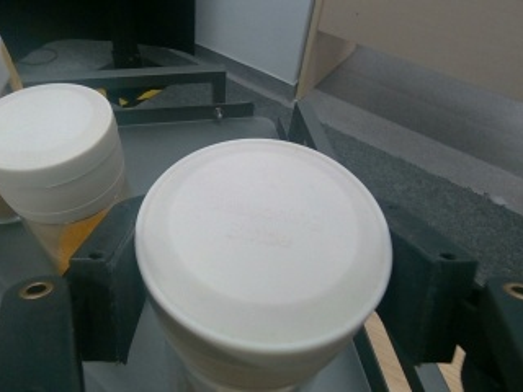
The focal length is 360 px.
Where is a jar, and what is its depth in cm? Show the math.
Location: (44, 142)
Edges: (8, 202), (115, 122)
Span in the image = sqrt((115 - 8)^2 + (202 - 122)^2) = 134 px
Actual span ≈ 5.6 cm
Depth = focal length * actual span / span in the image = 360 * 5.6 / 134 = 15.0 cm
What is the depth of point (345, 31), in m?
1.441
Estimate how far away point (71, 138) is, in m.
0.145
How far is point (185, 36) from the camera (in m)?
1.923
